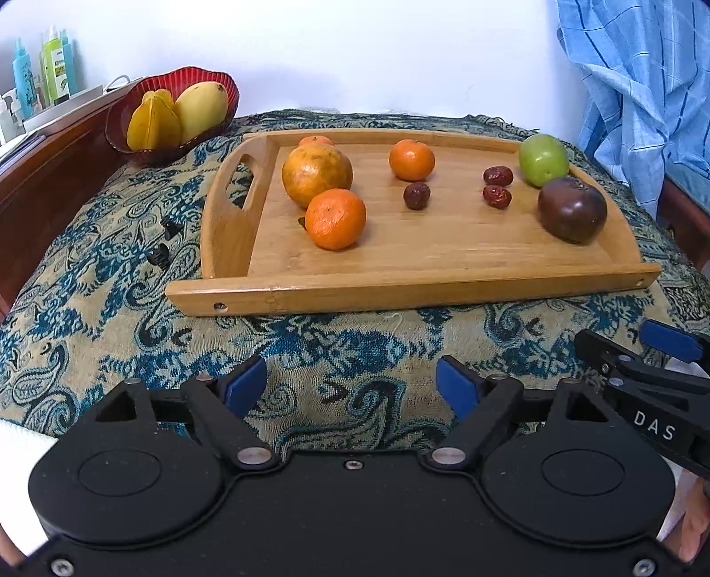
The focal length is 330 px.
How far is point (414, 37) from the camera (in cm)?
51.2
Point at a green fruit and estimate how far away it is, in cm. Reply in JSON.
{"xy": [543, 161], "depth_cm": 27.9}
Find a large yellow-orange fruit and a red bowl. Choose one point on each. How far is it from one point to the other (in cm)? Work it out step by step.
Large yellow-orange fruit: pixel (314, 169), depth: about 22.2 cm
Red bowl: pixel (176, 81), depth: about 43.5 cm
Gap in the image plane: about 38.6 cm
Depth gap = 43.5 - 22.2 = 21.3 cm
Total distance = sqrt(gap in the image plane^2 + depth gap^2) = sqrt(38.6^2 + 21.3^2) = 44.1 cm
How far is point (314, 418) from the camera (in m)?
0.149
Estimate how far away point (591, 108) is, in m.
0.528
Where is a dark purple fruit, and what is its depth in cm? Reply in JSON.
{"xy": [570, 207], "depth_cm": 21.8}
